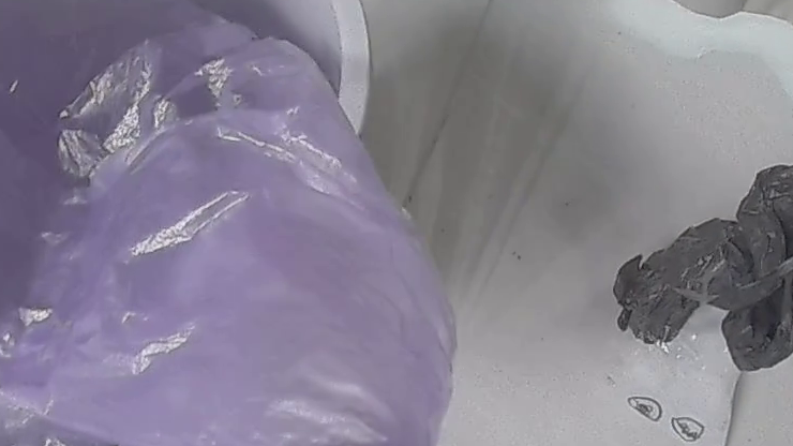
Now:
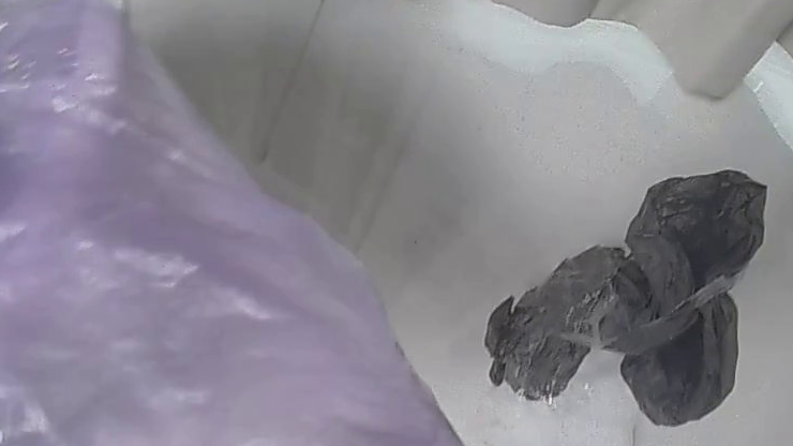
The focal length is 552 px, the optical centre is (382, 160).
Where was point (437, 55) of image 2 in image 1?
[598, 38]
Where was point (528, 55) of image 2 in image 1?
[683, 39]
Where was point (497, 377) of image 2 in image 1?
[623, 323]
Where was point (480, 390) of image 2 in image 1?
[608, 333]
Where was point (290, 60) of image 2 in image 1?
[467, 41]
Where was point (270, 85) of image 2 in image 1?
[449, 62]
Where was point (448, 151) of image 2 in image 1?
[602, 126]
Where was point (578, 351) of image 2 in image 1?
[688, 304]
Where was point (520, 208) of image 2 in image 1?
[662, 181]
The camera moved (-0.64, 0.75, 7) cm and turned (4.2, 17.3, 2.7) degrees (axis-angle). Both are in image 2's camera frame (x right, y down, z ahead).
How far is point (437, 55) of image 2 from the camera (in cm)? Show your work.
Match in image 1: (598, 38)
Lens distortion: too large to triangulate
Depth: about 45.3 cm
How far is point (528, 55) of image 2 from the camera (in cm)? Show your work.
Match in image 1: (683, 39)
Lens distortion: too large to triangulate
Depth: about 47.5 cm
